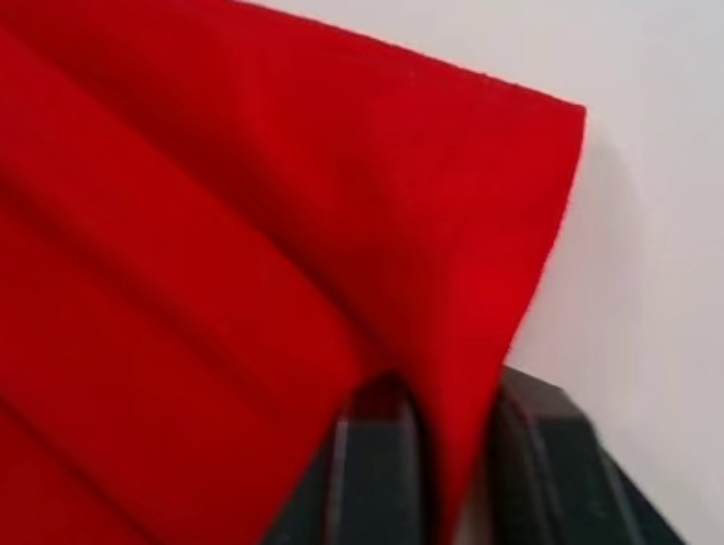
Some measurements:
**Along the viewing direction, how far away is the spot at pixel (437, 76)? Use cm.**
12

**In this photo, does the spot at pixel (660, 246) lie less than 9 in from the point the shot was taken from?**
Yes

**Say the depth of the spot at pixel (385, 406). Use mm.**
74

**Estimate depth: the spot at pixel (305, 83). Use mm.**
121

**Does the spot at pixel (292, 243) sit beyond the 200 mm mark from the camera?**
No

